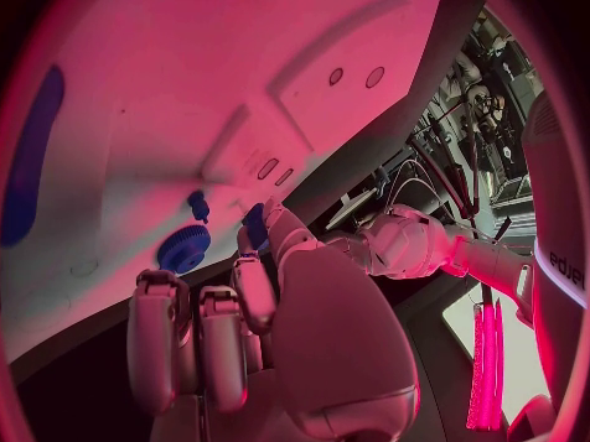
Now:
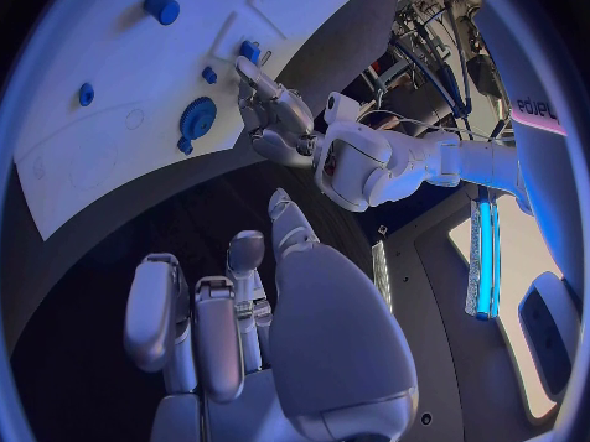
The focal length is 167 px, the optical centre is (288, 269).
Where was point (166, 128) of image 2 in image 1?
[140, 263]
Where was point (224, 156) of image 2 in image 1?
[221, 263]
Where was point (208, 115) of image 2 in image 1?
[199, 251]
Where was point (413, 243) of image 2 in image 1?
[406, 324]
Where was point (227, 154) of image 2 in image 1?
[224, 261]
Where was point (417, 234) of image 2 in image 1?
[410, 315]
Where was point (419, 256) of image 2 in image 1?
[413, 339]
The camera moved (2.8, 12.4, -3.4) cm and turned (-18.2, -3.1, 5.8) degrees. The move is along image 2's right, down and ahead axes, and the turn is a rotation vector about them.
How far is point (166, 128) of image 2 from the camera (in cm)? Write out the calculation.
In image 1: (140, 263)
Lens distortion: too large to triangulate
Estimated depth ≈ 16.0 cm
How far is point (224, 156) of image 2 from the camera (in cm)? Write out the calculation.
In image 1: (221, 263)
Lens distortion: too large to triangulate
Estimated depth ≈ 36.5 cm
